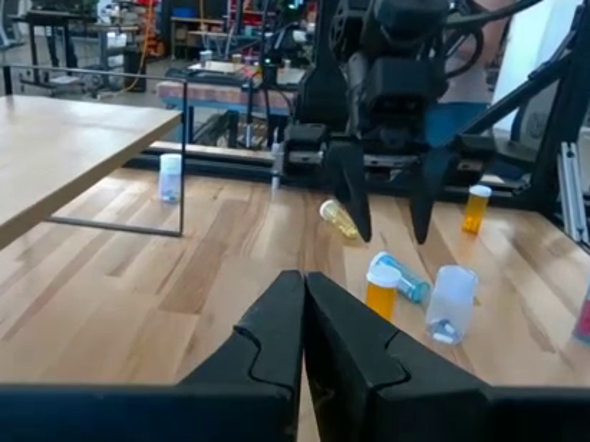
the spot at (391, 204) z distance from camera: 71.7 centimeters.
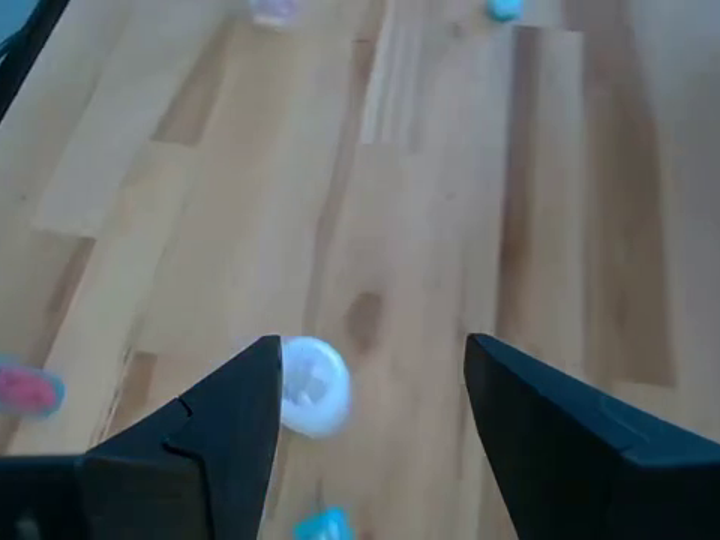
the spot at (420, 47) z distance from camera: 32.2 centimeters.
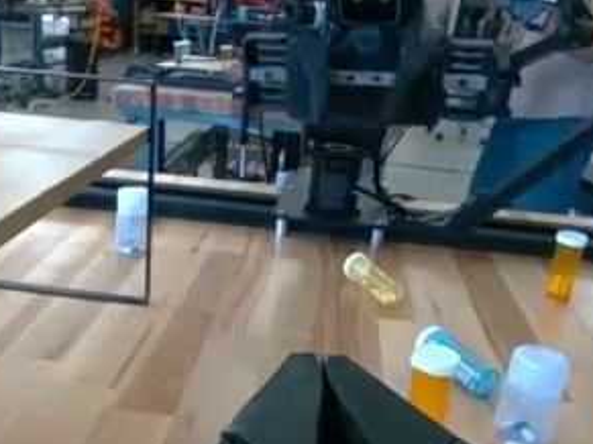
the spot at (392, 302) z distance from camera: 58.9 centimeters.
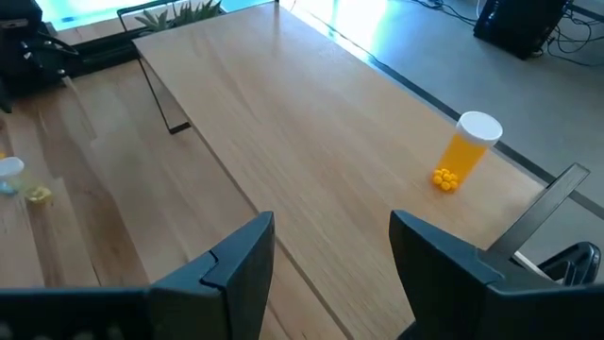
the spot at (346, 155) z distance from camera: 25.3 centimeters.
